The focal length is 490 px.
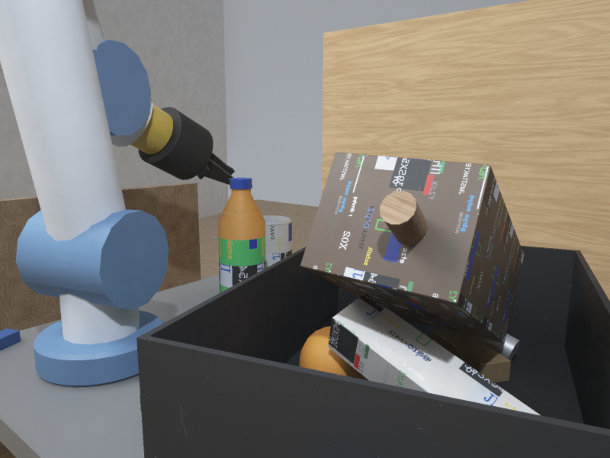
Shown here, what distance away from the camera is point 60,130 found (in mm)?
444

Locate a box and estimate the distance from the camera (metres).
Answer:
(474,354), 0.508 metres

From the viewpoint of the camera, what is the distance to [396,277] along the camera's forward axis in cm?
33.9

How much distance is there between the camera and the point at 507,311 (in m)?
0.49

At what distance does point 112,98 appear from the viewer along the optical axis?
53.8 cm

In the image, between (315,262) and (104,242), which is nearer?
(315,262)

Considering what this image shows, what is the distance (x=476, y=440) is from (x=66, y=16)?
454 millimetres

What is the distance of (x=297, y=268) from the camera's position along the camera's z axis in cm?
54.7

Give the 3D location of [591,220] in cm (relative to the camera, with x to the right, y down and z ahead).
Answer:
(45.6, -1.4, 77.4)

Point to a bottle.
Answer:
(240,236)

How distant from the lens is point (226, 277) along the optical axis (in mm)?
652

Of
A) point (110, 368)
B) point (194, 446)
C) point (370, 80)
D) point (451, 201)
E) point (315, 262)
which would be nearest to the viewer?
point (194, 446)

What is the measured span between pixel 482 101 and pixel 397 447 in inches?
28.92

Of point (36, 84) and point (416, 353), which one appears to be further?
point (36, 84)

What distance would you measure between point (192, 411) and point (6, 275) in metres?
0.63

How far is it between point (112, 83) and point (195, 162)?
166 mm

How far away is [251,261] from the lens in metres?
0.65

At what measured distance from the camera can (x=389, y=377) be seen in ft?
1.24

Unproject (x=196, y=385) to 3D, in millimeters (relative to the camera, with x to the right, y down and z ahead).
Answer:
(-68, 99, 305)
